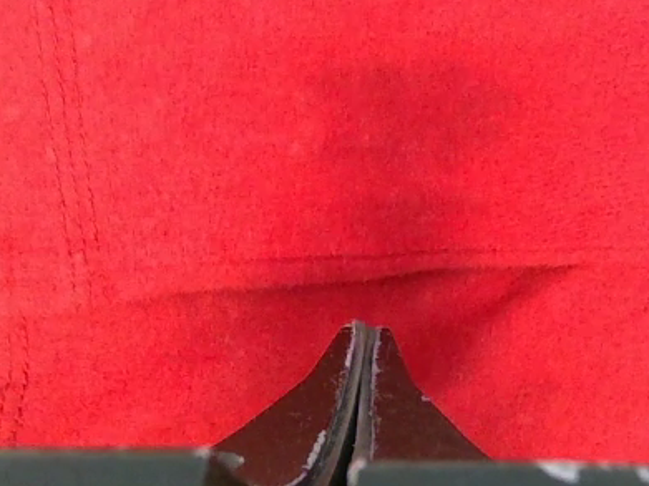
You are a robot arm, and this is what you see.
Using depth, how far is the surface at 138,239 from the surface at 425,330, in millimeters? 78 millimeters
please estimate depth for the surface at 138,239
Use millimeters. 165 millimeters
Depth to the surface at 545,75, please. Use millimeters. 171 millimeters
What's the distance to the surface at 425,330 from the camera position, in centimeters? 17.6 centimeters
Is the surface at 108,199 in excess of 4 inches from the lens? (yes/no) yes
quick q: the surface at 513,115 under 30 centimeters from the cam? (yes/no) yes
